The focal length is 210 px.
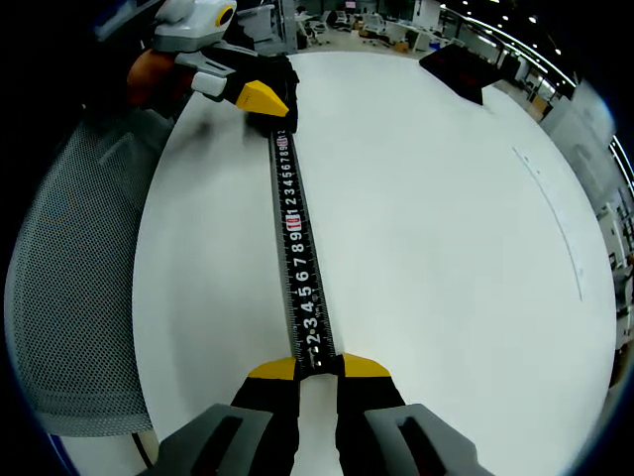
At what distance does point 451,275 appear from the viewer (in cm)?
14.4

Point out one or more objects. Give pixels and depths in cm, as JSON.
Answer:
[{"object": "tape blade", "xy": [293, 227], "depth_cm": 13.7}]

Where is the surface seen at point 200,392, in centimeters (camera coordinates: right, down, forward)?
(-8.9, 10.6, 11.3)

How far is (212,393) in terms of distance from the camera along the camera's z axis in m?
0.113

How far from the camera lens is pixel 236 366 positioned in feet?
0.401

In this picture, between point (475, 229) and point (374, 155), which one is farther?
point (374, 155)

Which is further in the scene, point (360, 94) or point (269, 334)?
point (360, 94)

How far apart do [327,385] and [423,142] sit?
0.257 metres

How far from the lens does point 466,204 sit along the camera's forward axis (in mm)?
168

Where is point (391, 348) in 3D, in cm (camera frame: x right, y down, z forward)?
(4.9, 6.6, 12.6)

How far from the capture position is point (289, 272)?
0.126 meters

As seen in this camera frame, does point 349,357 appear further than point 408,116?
No

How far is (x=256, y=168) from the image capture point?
0.606 feet

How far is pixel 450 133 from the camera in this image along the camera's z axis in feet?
0.692

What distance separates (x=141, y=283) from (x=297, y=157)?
19.5 centimetres

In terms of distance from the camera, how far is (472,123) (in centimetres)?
23.0

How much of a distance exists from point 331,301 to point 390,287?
0.044 m

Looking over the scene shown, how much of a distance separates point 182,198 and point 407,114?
292 mm
